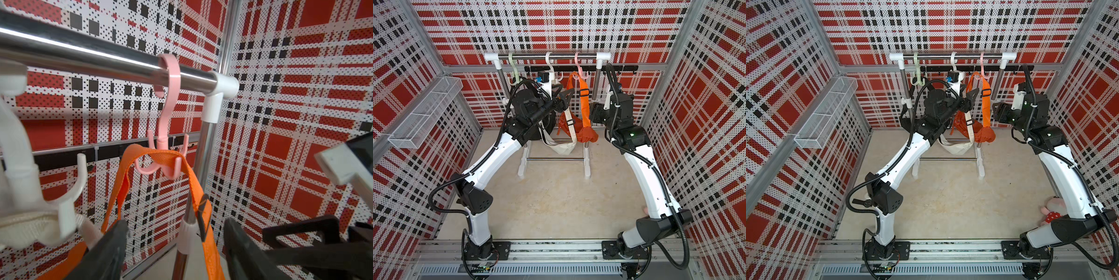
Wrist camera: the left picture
what's the forward distance to the pink hook at <166, 155> from the fingertips along the tool axis
I need it in cm. Reply in plain English.
6.7 centimeters from the fingertips.
What's the sideways correction so the jaws line up with the pink hook at <166, 155>, in cm? Reply in plain English.
Looks like 0.8 centimeters left.
What's the vertical misalignment between the gripper heading and the pink hook at <166, 155>, seen in the wrist cam, in cm? Reply in plain English.
Offset is 0.6 centimeters up.
how far is the strap at <204, 232> in front of gripper along the direction its pointing
I need it in cm. Reply in plain English.
Approx. 3.1 centimeters.
to point at the strap at <204, 232> how must the gripper move in left right and up down
I need it in cm. Reply in plain English.
The offset is 2.8 centimeters right and 5.1 centimeters down.
